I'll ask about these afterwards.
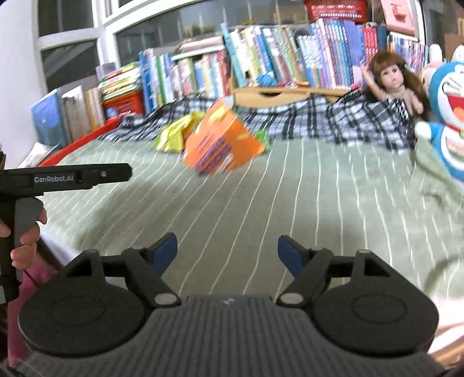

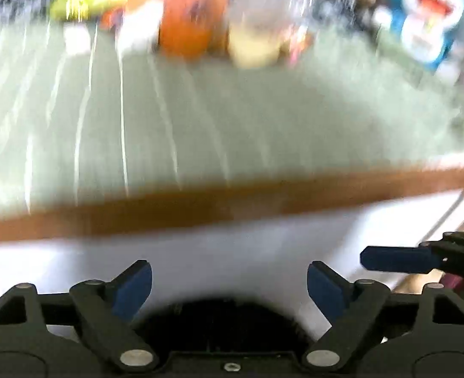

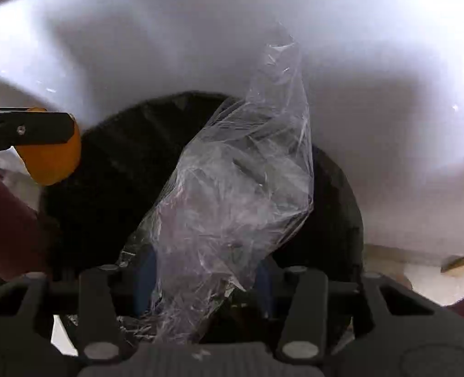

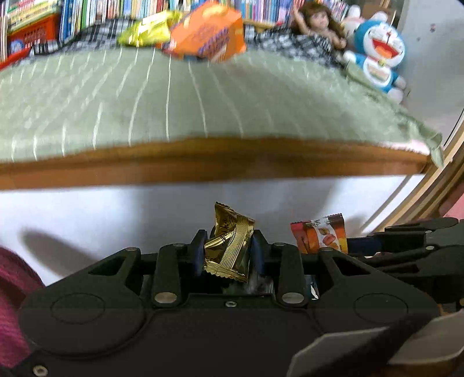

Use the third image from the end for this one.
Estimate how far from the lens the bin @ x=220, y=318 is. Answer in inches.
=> approx. 15.2 inches
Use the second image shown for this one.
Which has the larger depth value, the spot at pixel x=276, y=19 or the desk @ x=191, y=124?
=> the spot at pixel x=276, y=19
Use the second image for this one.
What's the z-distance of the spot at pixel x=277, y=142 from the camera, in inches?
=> approx. 8.7 inches
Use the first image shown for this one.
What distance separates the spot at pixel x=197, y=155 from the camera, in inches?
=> approx. 14.2 inches
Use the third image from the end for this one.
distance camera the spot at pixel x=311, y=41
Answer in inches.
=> approx. 15.6 inches
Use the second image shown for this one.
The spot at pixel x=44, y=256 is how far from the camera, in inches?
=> approx. 9.7 inches
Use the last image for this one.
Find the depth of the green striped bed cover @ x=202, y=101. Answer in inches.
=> approx. 7.7 inches
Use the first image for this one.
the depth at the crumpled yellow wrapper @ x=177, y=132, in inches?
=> approx. 15.9 inches
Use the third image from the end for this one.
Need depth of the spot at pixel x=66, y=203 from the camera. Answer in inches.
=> approx. 6.4 inches
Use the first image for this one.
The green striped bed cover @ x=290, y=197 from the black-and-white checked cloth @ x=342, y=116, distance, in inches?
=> approx. 15.9 inches
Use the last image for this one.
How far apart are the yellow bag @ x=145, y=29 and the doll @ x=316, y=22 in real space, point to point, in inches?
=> approx. 21.9 inches
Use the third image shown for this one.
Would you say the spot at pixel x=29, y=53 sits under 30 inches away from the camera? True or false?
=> true
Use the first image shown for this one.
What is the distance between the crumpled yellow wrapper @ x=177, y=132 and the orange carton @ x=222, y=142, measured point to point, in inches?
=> approx. 4.6 inches
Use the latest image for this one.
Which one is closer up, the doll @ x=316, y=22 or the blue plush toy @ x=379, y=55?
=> the blue plush toy
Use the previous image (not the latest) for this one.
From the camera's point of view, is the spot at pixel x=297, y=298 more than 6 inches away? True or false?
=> false
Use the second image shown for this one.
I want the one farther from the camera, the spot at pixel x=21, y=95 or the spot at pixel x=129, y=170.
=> the spot at pixel x=21, y=95
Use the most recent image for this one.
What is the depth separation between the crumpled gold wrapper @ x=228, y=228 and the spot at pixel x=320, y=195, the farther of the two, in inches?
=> approx. 7.9 inches
